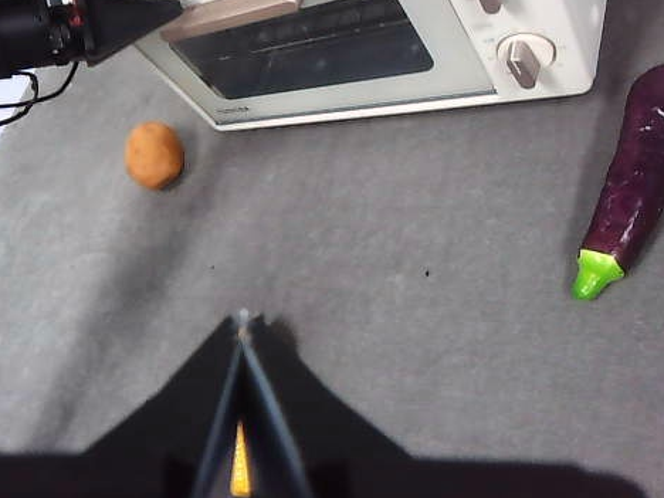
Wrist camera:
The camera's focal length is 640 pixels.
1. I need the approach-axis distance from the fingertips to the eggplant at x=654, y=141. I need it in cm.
27 centimeters
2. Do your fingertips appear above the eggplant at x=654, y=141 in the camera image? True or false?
false
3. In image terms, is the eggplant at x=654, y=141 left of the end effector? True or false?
false
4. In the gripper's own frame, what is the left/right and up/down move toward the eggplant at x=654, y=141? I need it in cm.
25 centimeters to the right / 3 centimeters down
